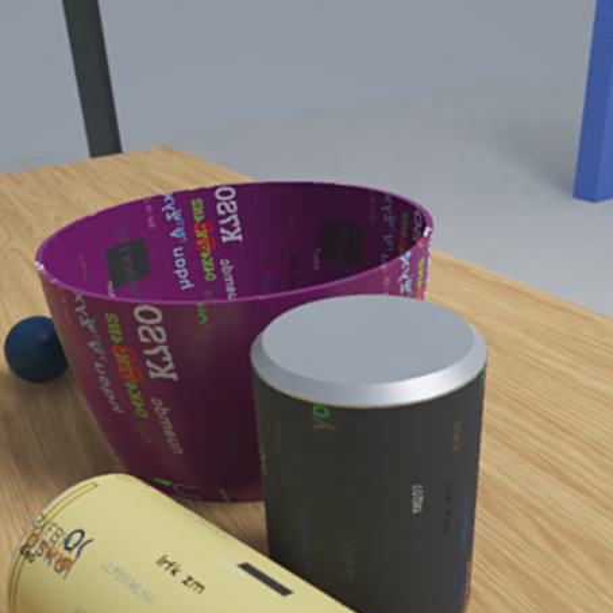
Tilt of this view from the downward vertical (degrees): 67
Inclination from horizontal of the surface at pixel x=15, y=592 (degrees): 69
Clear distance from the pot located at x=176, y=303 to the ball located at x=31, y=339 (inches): 1.5
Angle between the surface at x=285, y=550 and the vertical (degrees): 0
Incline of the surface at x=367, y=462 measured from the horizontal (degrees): 90
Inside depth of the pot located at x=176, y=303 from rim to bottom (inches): 4.0
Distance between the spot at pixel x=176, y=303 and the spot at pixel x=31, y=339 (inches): 7.5
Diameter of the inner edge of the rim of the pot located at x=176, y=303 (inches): 7.3
